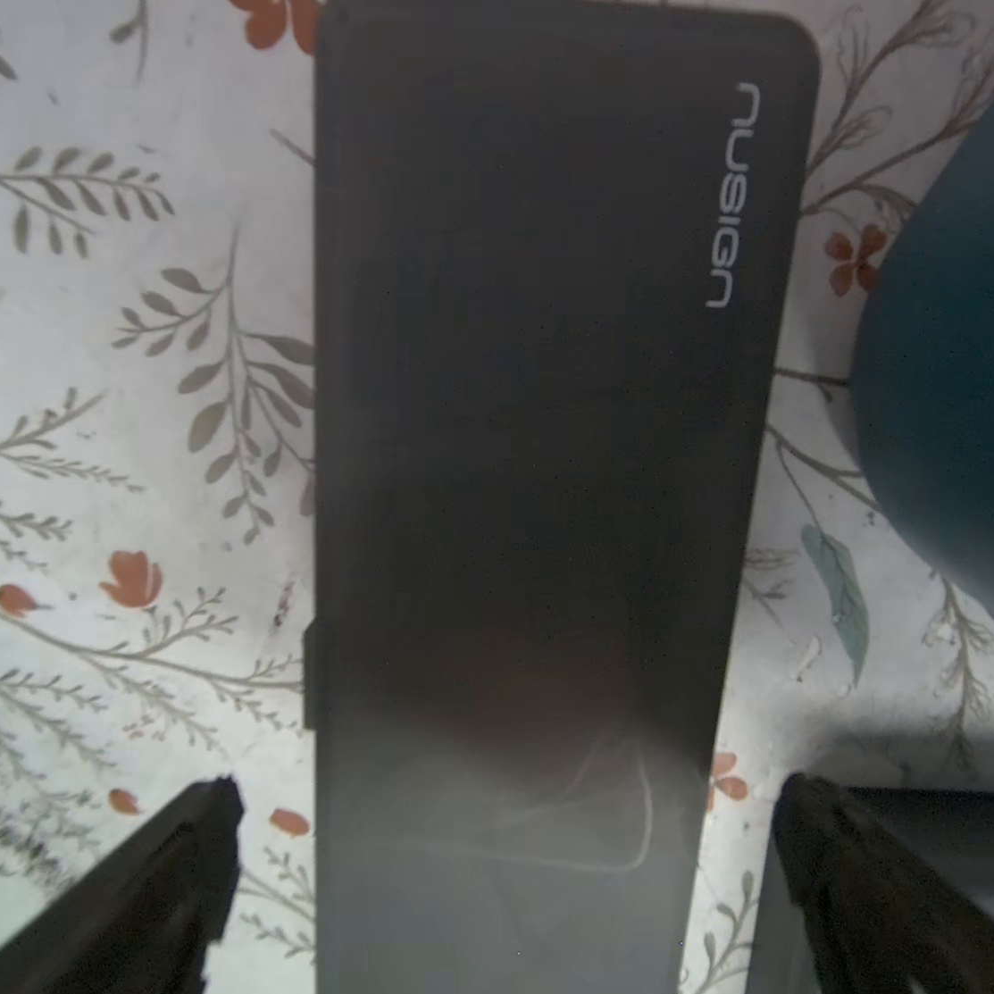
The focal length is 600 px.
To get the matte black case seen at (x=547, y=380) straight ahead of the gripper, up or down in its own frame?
Up
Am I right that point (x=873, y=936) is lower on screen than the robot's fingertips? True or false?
True
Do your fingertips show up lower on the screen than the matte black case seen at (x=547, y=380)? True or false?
True
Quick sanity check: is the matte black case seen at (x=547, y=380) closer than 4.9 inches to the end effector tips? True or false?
True
